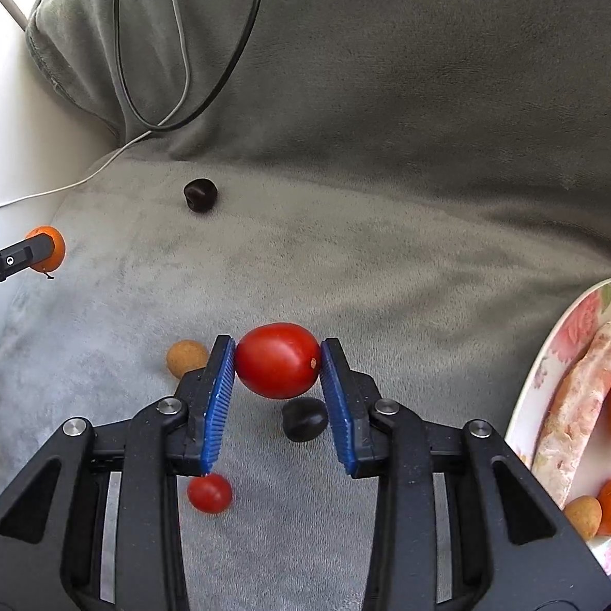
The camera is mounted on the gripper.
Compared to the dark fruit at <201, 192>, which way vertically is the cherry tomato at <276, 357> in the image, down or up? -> Down.
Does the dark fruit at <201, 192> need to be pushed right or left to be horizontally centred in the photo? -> Right.
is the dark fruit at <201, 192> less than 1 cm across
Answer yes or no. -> No.
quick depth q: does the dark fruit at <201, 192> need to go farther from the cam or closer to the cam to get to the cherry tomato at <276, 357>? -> Closer.
